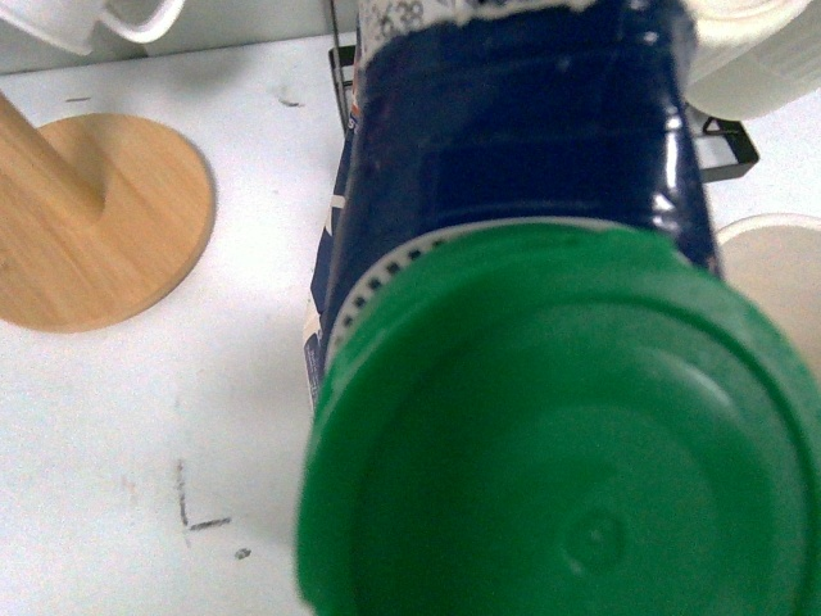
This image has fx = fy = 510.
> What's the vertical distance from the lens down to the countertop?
approximately 0.241 m
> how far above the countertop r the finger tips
approximately 0.139 m
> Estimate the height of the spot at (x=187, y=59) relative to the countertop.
approximately 0.000 m
